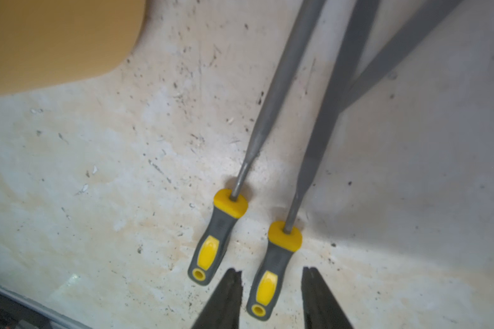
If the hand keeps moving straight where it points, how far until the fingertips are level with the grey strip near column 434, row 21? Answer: 1.2 cm.
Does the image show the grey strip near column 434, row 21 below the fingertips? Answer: No.
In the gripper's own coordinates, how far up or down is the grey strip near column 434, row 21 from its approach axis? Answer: 9.1 cm up.
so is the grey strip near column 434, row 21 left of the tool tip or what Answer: No.
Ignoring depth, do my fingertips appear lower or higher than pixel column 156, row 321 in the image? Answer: Higher.
